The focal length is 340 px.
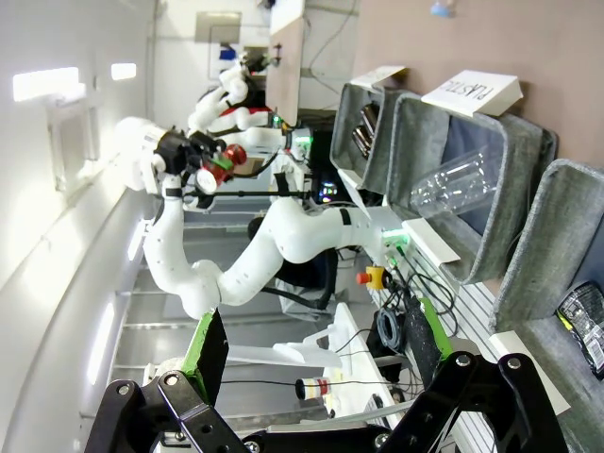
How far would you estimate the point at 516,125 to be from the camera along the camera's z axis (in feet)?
1.065

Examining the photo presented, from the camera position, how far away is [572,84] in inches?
10.63

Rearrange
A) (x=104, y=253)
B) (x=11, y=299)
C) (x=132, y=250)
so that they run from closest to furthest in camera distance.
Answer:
(x=11, y=299), (x=104, y=253), (x=132, y=250)

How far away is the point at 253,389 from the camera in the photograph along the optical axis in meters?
2.962

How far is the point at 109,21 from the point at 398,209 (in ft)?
14.906

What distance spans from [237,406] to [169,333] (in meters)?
1.313

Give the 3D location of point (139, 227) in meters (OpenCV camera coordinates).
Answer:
(-2.436, -0.140, 4.980)

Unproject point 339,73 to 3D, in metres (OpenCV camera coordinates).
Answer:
(0.244, -0.925, 1.789)

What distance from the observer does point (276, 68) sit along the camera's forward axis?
1968mm

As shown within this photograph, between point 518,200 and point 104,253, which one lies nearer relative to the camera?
point 518,200

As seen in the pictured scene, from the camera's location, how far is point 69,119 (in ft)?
8.464

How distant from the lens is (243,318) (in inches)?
156.12

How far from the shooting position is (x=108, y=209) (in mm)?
3582

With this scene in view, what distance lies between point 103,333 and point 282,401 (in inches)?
77.19

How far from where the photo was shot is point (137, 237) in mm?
4807

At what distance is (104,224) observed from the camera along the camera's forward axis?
3524mm

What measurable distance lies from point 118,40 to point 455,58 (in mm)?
4756

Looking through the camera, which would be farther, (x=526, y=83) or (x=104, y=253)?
(x=104, y=253)

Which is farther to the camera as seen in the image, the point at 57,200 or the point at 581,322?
the point at 57,200

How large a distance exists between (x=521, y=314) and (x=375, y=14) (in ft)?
2.379

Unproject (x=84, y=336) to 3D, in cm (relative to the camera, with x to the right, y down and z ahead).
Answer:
(-196.4, 92.4, 268.9)

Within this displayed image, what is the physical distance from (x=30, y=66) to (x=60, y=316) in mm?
2021

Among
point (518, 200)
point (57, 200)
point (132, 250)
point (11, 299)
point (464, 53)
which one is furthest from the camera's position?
point (132, 250)
